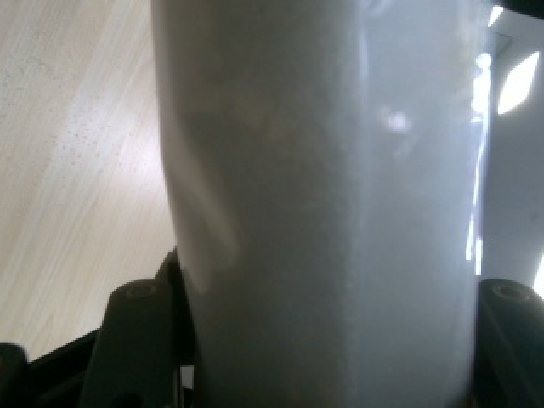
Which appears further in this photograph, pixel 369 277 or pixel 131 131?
pixel 131 131

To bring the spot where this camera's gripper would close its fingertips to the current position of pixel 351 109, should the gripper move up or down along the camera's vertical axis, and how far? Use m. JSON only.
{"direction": "up", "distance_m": 0.023}

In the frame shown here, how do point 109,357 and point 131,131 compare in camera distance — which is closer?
point 109,357

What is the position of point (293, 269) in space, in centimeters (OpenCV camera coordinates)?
(0.3, 1.1, 6.0)

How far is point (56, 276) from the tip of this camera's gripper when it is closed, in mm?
227

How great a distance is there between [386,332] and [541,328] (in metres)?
0.030

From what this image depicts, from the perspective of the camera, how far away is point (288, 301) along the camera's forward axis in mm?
61

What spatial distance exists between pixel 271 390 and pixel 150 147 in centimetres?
30.4

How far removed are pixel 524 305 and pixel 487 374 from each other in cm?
1.8

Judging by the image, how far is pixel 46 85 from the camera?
19.7cm

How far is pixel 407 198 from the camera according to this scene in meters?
0.061

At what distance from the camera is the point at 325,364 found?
61 mm

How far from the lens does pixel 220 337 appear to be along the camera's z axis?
6.7cm

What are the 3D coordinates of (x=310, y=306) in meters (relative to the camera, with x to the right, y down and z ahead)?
(0.006, 0.017, 0.060)

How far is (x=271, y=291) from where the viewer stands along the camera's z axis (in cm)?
6.1

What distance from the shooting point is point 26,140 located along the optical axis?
0.644 ft

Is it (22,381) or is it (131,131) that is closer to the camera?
(22,381)

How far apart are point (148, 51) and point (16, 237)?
0.532 ft

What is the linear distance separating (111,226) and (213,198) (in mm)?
284

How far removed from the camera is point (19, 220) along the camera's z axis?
0.211m

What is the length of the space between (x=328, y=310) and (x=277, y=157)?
0.085 feet

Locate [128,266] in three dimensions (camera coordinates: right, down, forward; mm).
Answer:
(-147, 63, 374)

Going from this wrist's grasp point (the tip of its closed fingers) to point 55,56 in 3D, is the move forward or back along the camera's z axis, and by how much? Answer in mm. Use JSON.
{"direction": "forward", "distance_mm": 84}

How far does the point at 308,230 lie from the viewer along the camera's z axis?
5.8 centimetres

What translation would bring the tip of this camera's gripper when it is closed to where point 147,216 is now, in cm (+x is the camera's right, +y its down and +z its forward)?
(-13.6, 0.5, 26.5)
